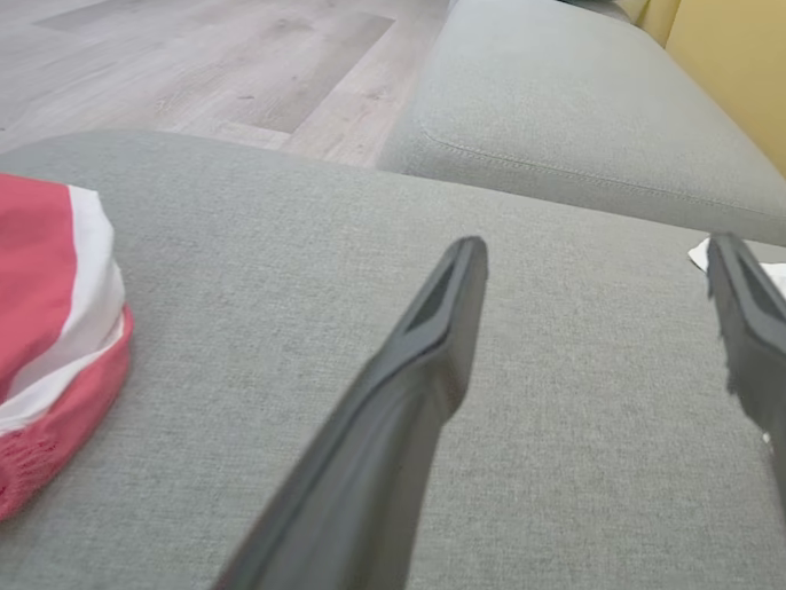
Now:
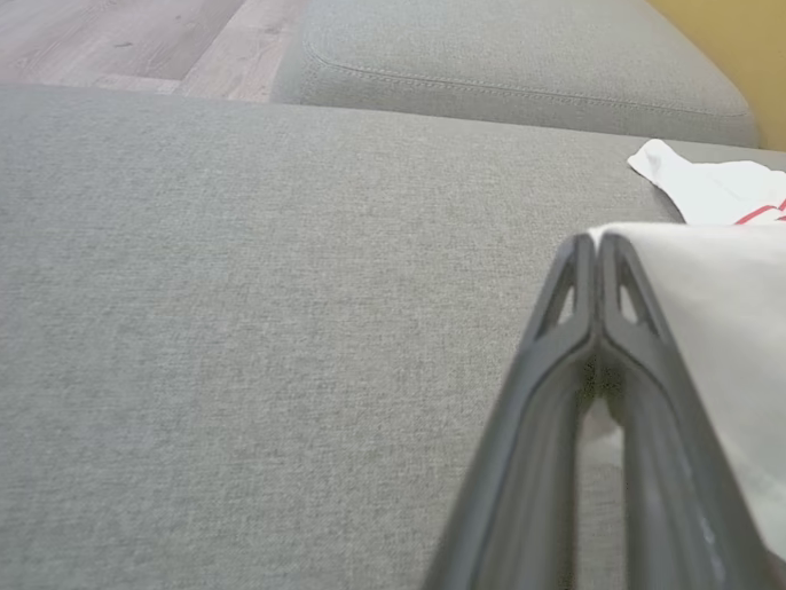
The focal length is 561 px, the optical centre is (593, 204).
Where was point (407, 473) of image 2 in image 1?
[494, 493]
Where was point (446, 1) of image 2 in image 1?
[537, 93]
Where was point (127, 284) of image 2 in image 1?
[289, 313]
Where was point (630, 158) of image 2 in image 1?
[690, 251]
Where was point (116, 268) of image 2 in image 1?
[280, 299]
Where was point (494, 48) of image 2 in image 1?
[575, 138]
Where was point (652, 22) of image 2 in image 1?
[718, 123]
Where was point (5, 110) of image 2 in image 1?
[191, 159]
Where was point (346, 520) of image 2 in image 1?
[446, 522]
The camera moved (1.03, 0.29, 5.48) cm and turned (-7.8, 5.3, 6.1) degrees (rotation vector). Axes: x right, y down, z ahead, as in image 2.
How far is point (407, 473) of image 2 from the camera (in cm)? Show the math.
Match in image 1: (494, 493)
Lens distortion: small
Without the rotation = (494, 493) rotated by (7.8, -5.3, -6.1) degrees = (473, 417)
Shift in x = 473 - 407 = 66 px
Pixels from centre = 473 - 593 = -120 px
Depth = (focal length · move right - pixels from centre · move ahead) / shift = (561 · 1.03 - (-120) · 5.48) / 66 = (577.83 - (-657.6)) / 66 = 1235.43 / 66 = 18.7 cm
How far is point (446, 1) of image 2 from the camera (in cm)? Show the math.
Match in image 1: (537, 93)
Lens distortion: small
Without the rotation = (537, 93) rotated by (7.8, -5.3, -6.1) degrees = (465, 19)
Shift in x = 465 - 446 = 19 px
Pixels from centre = 465 - 593 = -128 px
Depth = (focal length · move right - pixels from centre · move ahead) / shift = (561 · 1.03 - (-128) · 5.48) / 19 = (577.83 - (-701.44)) / 19 = 1279.27 / 19 = 67.3 cm
